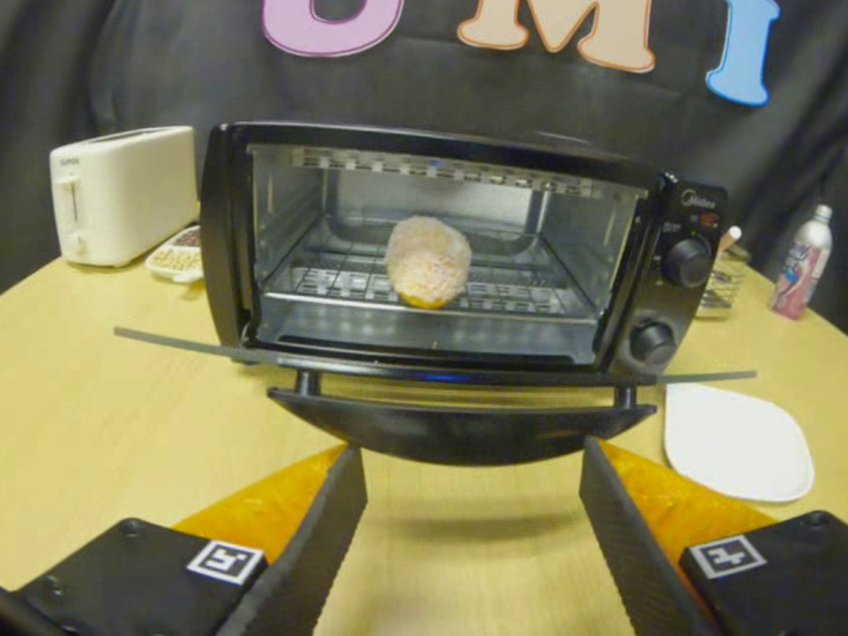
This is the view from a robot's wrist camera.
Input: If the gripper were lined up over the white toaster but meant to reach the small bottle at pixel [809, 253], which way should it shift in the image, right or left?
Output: right
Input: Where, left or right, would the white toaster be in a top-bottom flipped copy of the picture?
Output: left
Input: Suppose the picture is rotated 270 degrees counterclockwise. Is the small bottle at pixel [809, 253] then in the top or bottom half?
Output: bottom
